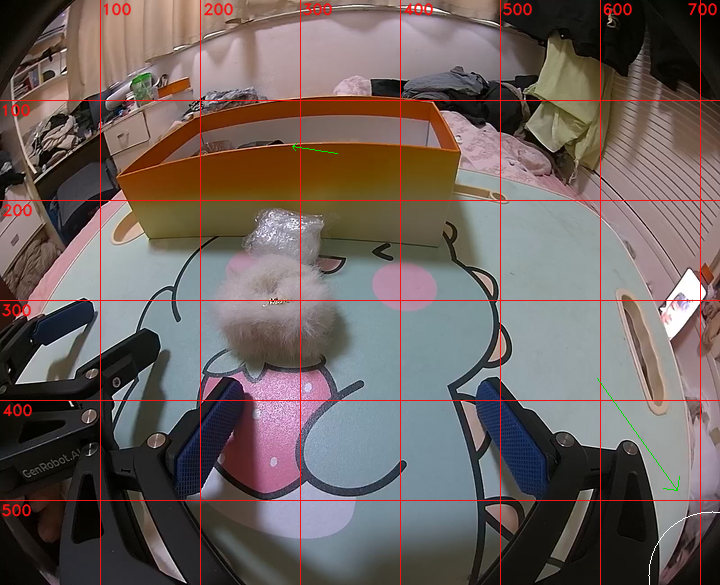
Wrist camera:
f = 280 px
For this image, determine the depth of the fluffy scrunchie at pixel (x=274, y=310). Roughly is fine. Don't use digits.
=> eleven centimetres
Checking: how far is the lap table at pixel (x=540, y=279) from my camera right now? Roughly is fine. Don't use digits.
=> sixteen centimetres
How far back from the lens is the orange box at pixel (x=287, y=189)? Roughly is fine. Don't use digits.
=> fourteen centimetres
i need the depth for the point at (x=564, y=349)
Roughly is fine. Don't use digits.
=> twelve centimetres
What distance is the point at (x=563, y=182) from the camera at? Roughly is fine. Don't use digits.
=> seventy-four centimetres
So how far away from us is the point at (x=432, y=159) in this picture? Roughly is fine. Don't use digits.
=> twelve centimetres
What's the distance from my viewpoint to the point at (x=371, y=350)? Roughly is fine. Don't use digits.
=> thirteen centimetres
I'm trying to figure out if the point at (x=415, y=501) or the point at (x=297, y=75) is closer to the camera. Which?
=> the point at (x=415, y=501)
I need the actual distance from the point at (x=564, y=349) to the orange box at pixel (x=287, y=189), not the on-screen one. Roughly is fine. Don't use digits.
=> eighteen centimetres
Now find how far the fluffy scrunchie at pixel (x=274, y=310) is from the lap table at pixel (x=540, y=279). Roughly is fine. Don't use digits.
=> sixteen centimetres
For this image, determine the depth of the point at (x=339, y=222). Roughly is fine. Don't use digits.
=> sixteen centimetres
